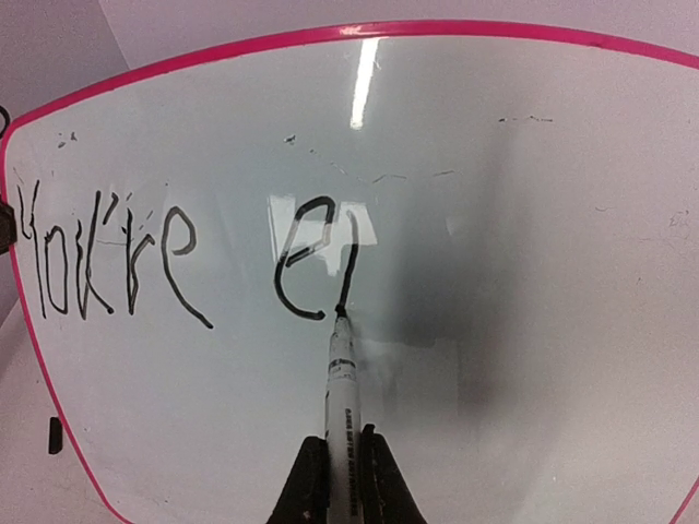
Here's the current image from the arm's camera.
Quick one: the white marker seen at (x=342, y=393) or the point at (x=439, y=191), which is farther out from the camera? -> the point at (x=439, y=191)
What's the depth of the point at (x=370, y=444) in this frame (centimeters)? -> 8.5cm
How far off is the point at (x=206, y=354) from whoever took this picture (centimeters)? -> 15.4cm
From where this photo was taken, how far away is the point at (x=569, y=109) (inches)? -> 4.2in
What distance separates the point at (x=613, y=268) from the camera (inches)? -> 4.6in
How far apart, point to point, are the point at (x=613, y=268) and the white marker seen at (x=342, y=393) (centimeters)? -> 10.8cm
